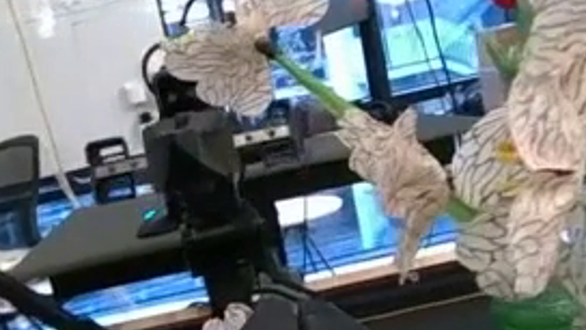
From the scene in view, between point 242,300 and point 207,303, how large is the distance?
0.085 meters

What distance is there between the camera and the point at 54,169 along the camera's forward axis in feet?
10.242

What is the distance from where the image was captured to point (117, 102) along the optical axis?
314.5cm

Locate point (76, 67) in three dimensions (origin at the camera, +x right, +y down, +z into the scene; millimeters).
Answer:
(-973, -433, 3107)

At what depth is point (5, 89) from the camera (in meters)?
3.072

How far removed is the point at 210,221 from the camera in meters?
0.730

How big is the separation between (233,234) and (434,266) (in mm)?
249

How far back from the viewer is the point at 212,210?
28.05 inches

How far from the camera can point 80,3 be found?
3.093 metres

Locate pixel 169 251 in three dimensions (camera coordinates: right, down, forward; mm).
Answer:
(-191, 132, 1059)

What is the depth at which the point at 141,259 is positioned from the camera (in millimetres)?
1057

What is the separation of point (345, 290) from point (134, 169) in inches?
12.12

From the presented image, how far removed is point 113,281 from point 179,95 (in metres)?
0.532

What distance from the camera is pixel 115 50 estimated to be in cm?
313.0

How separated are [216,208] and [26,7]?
8.854 ft

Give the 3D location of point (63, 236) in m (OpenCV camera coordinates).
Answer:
(-0.431, 0.133, 1.281)

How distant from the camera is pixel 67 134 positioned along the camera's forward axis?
10.266ft

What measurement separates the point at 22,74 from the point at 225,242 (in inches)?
104.08
